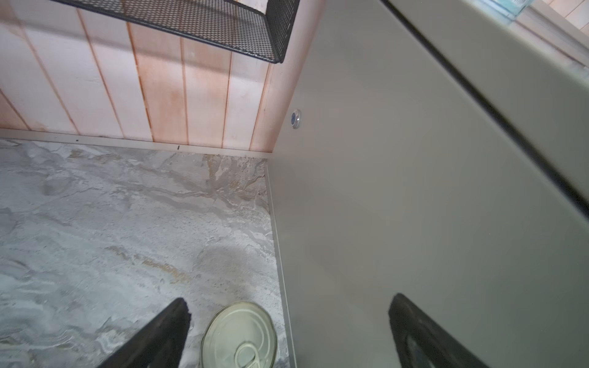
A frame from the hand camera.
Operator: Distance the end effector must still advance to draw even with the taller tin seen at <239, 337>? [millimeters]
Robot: ~61 mm.
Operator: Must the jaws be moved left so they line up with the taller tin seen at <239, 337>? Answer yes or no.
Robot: Yes.
